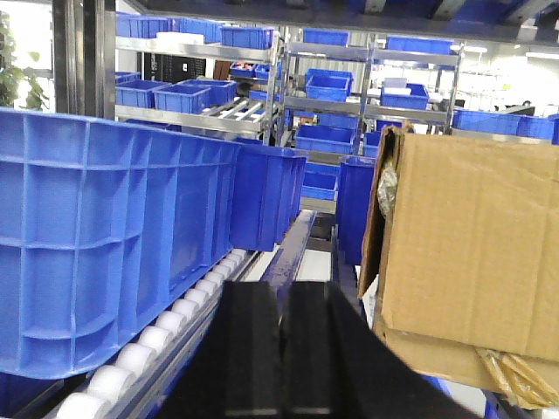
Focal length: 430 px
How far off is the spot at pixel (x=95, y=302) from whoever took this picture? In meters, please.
0.299 m
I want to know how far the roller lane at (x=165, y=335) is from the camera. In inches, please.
15.0 in
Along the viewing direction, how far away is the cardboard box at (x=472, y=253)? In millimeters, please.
332 mm
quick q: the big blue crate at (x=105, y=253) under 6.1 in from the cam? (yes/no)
no
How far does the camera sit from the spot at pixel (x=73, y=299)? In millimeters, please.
276 mm
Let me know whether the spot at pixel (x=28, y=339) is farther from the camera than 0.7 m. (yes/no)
no
